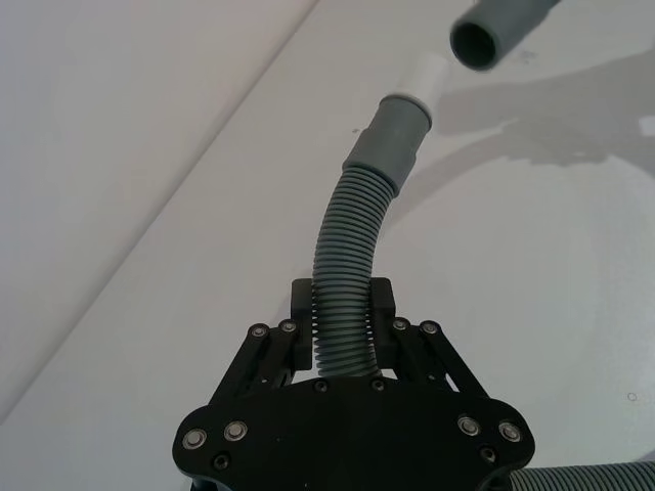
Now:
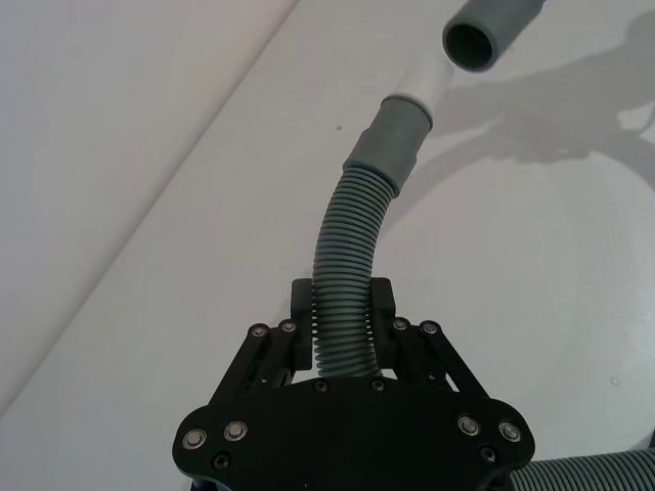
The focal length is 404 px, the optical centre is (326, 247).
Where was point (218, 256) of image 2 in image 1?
[222, 251]
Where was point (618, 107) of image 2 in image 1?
[640, 111]
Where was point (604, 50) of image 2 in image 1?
[626, 52]
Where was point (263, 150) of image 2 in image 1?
[272, 146]
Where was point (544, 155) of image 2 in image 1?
[561, 159]
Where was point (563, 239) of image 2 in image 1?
[578, 245]
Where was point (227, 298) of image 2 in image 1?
[230, 294]
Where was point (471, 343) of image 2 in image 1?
[478, 349]
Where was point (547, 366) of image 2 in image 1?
[557, 376]
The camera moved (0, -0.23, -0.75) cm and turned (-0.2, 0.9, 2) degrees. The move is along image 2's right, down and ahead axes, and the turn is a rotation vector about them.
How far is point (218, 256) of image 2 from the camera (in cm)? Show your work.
In image 1: (222, 251)
Lens distortion: small
With the camera's turn undone = (222, 251) rotated by (0.2, -0.9, -2) degrees = (215, 253)
Shift in x = 215 − 218 = -3 px, too small to triangulate
Estimated depth ≈ 37.1 cm
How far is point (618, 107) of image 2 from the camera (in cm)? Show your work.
In image 1: (640, 111)
Lens distortion: small
With the camera's turn undone = (640, 111) rotated by (0.2, -0.9, -2) degrees = (625, 100)
Shift in x = 625 − 618 = 7 px, too small to triangulate
Estimated depth ≈ 30.8 cm
